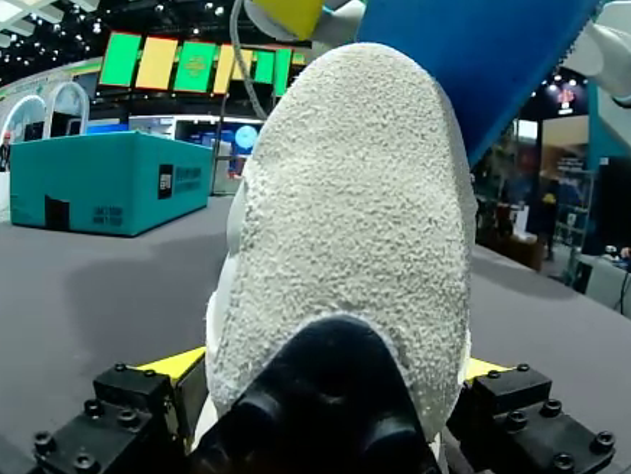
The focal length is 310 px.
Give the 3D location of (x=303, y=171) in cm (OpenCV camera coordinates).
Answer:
(-0.2, -1.4, 6.2)

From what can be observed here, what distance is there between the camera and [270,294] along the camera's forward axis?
5.7cm

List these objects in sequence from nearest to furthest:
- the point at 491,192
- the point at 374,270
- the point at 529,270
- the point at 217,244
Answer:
the point at 374,270 → the point at 217,244 → the point at 529,270 → the point at 491,192

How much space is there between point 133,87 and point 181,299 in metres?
6.55

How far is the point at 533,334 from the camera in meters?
0.19

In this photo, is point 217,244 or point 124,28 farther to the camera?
point 124,28

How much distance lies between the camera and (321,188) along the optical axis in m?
0.06

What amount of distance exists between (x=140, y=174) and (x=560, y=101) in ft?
17.09

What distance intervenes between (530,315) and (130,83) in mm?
6807

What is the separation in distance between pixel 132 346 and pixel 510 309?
0.31m

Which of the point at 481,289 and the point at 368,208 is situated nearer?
the point at 368,208

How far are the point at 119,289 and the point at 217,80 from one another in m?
6.03

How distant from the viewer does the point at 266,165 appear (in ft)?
0.22

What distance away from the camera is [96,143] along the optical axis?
12.78 inches

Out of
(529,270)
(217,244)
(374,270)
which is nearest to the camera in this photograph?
(374,270)

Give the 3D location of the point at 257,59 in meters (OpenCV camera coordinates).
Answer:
(-0.505, -1.485, 2.236)

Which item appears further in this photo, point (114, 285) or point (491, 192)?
point (491, 192)

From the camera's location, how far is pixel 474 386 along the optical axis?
0.07 m

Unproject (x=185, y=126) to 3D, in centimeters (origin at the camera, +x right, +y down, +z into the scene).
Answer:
(-235.1, -198.0, 489.9)

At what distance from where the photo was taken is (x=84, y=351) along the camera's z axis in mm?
124

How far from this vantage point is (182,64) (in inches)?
193.01

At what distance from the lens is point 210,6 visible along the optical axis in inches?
181.89

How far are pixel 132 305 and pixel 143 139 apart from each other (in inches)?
10.34
